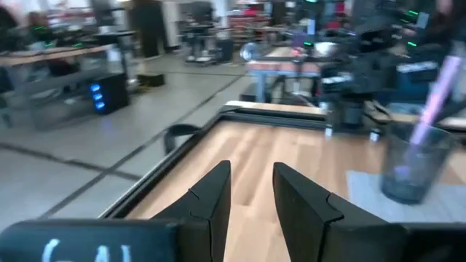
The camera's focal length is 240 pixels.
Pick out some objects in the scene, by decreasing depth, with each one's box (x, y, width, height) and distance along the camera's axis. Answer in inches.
- white paper towel: [347, 171, 119, 52]; 15.1 in
- clear plastic cup: [382, 123, 75, 82]; 14.1 in

